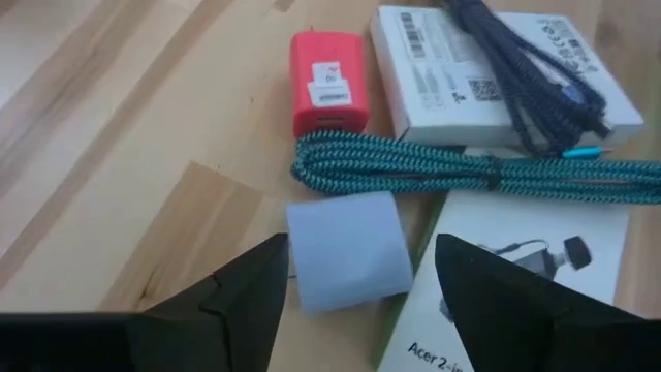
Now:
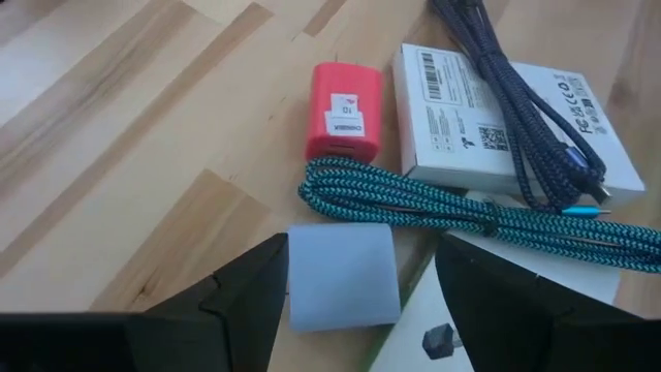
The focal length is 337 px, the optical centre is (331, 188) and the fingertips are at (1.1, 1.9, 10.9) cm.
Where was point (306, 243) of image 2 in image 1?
[306, 222]
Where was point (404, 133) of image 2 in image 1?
[392, 96]
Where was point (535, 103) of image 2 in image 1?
[523, 48]
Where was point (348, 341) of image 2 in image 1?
[363, 313]
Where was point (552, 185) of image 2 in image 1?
[551, 128]
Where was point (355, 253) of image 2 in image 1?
[360, 224]
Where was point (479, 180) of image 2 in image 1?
[476, 134]
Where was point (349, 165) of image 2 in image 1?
[340, 137]
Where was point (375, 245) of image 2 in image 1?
[378, 215]
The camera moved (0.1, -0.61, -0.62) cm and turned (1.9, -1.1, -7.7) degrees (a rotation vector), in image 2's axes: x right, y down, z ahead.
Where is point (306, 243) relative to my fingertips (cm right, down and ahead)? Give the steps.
Match in image 1: (306, 222)
Lens distortion: small
Corrected for the turn = (306, 222) rotated by (-1.9, 1.1, 7.7) degrees = (307, 230)
Shift in y = 230 - 243 = -13 px
Pixels from centre = 230 - 188 = 42 px
Depth = (focal length * move down - pixels from centre * move ahead) / shift = (337 * (-0.61) - 42 * (-0.62)) / (-13) = (-205.57 - (-26.04)) / (-13) = -179.53 / (-13) = 13.8 cm
Right of the camera = (x - centre x) * depth / focal length = (306 - 331) * 13.8 / 337 = -1.0 cm
Down from the camera = (y - centre y) * depth / focal length = (243 - 188) * 13.8 / 337 = 2.3 cm
From the fingertips = (right, down, depth) - fingertips = (-1.0, 2.3, 13.8) - (1.1, 1.9, 10.9) = (-2.1, 0.4, 2.9) cm
Would the fingertips close on that exact spot? no
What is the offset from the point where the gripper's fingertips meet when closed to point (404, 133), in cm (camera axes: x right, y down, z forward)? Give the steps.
Match in image 1: (392, 96)
Lens distortion: small
Corrected for the turn = (392, 96) rotated by (-1.9, 1.1, 7.7) degrees = (409, 117)
Shift in y = 117 - 133 = -16 px
Pixels from centre = 117 - 188 = -71 px
Depth = (focal length * move down - pixels from centre * move ahead) / shift = (337 * (-0.61) - (-71) * (-0.62)) / (-16) = (-205.57 - 44.02) / (-16) = -249.59 / (-16) = 15.6 cm
Right of the camera = (x - centre x) * depth / focal length = (404 - 331) * 15.6 / 337 = 3.4 cm
Down from the camera = (y - centre y) * depth / focal length = (133 - 188) * 15.6 / 337 = -2.5 cm
From the fingertips = (right, down, depth) - fingertips = (3.4, -2.5, 15.6) - (1.1, 1.9, 10.9) = (2.3, -4.4, 4.7) cm
Would the fingertips close on that exact spot? no
